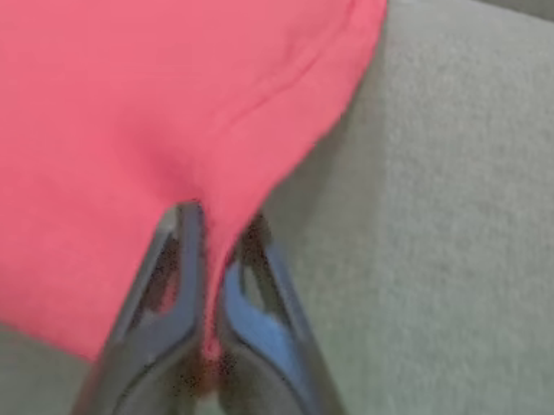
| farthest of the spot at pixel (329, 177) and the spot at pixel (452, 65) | the spot at pixel (452, 65) |
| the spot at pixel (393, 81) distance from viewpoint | 25.5 centimeters |
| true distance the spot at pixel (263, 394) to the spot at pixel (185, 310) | 1.5 centimeters |
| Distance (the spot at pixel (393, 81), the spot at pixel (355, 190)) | 5.6 centimeters |
